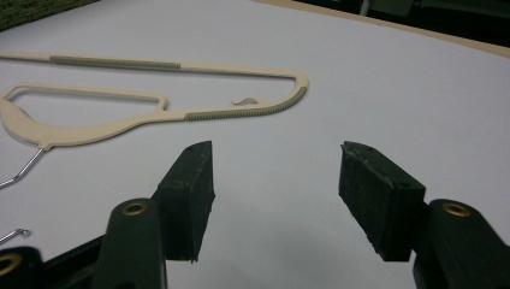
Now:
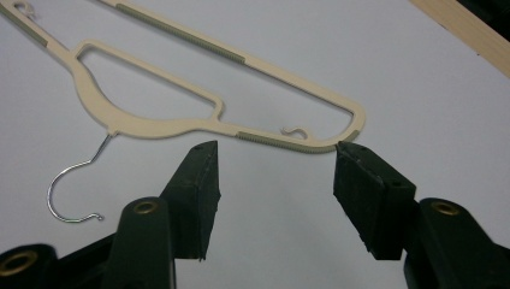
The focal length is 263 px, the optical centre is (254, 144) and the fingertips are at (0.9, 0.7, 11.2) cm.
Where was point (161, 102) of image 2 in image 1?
[101, 112]
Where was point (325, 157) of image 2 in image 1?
[282, 114]
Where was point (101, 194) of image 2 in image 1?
[30, 207]
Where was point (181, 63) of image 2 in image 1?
[118, 82]
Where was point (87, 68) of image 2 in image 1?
[18, 106]
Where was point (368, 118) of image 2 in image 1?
[311, 78]
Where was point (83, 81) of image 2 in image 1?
[12, 114]
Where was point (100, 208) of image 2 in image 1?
[27, 223]
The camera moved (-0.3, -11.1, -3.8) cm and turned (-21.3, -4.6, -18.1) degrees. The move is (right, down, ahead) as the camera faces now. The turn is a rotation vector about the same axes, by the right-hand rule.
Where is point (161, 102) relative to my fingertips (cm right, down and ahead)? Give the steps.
In image 1: (101, 112)
Lens distortion: small
With the camera's turn undone = (101, 112) rotated by (21.3, 4.6, 18.1) degrees = (142, -43)
Shift in y = -43 - 102 = -145 px
Pixels from centre = -43 - 144 = -187 px
Depth = (focal length * move down - pixels from centre * move ahead) / shift = (263 * (-11.1) - (-187) * (-3.8)) / (-145) = (-2919.3 - 710.6) / (-145) = -3629.9 / (-145) = 25.0 cm
Right of the camera = (x - centre x) * depth / focal length = (161 - 254) * 25.0 / 263 = -8.8 cm
Down from the camera = (y - centre y) * depth / focal length = (102 - 144) * 25.0 / 263 = -4.0 cm
From the fingertips = (right, down, depth) - fingertips = (-8.8, -4.0, 25.0) - (0.9, 0.7, 11.2) = (-9.7, -4.7, 13.8) cm
Between the fingers? no
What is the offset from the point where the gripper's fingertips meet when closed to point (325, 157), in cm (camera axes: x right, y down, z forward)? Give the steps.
In image 1: (282, 114)
Lens distortion: small
With the camera's turn undone = (282, 114) rotated by (21.3, 4.6, 18.1) degrees = (334, 22)
Shift in y = 22 - 157 = -135 px
Pixels from centre = 22 - 144 = -122 px
Depth = (focal length * move down - pixels from centre * move ahead) / shift = (263 * (-11.1) - (-122) * (-3.8)) / (-135) = (-2919.3 - 463.6) / (-135) = -3382.9 / (-135) = 25.1 cm
Right of the camera = (x - centre x) * depth / focal length = (325 - 254) * 25.1 / 263 = 6.8 cm
Down from the camera = (y - centre y) * depth / focal length = (157 - 144) * 25.1 / 263 = 1.2 cm
From the fingertips = (right, down, depth) - fingertips = (6.8, 1.2, 25.1) - (0.9, 0.7, 11.2) = (5.9, 0.5, 13.9) cm
Between the fingers? no
